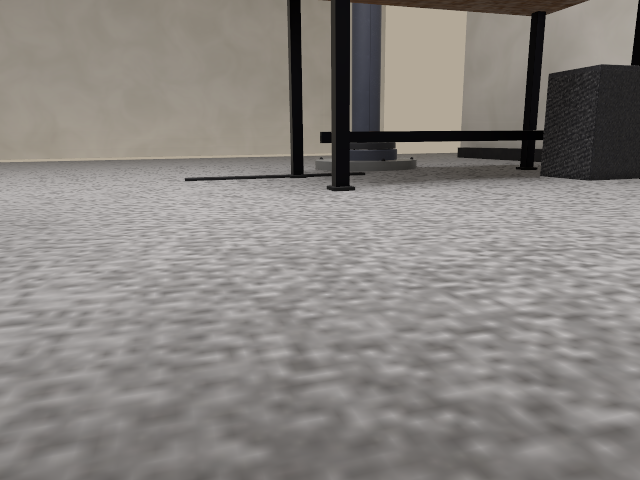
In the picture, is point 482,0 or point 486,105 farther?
point 486,105

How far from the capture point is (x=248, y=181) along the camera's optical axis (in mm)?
1796

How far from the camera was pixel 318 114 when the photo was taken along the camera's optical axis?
530.1 centimetres

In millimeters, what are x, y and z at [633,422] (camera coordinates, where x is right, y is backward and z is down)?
(170, -256, 99)

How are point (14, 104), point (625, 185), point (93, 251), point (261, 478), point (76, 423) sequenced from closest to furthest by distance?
point (261, 478), point (76, 423), point (93, 251), point (625, 185), point (14, 104)

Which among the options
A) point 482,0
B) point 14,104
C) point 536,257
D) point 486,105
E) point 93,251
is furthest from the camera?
point 14,104

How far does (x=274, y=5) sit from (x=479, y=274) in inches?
200.88

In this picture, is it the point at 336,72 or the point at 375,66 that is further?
the point at 375,66

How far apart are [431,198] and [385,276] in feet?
2.42

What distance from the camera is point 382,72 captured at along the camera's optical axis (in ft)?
17.79

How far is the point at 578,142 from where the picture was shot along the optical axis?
5.570ft

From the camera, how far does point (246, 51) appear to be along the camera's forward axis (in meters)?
4.95

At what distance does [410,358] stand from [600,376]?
121 millimetres

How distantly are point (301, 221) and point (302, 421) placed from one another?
65.4cm

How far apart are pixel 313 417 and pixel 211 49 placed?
16.872 ft

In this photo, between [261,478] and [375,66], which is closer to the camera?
[261,478]

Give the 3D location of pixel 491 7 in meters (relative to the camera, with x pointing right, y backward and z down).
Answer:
(0.744, -2.049, -1.008)

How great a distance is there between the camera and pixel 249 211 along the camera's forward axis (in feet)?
3.39

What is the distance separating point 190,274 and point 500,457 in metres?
0.41

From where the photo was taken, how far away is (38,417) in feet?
0.88

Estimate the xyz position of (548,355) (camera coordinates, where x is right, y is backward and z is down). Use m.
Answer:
(0.162, -0.335, 0.082)

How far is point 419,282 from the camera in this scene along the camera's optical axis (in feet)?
1.67

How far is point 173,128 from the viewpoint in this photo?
488.8 centimetres
